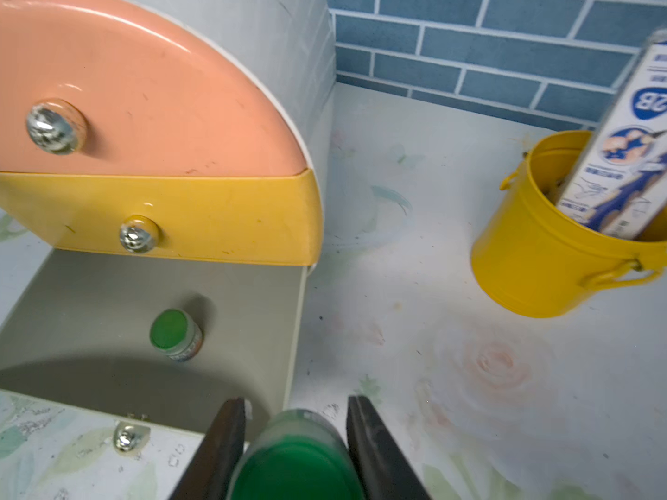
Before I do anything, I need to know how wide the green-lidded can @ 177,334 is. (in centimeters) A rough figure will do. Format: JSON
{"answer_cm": 4}
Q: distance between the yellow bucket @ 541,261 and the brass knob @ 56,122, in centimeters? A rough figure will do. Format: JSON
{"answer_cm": 31}
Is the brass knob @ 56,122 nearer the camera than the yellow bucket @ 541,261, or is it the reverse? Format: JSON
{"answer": "brass knob"}
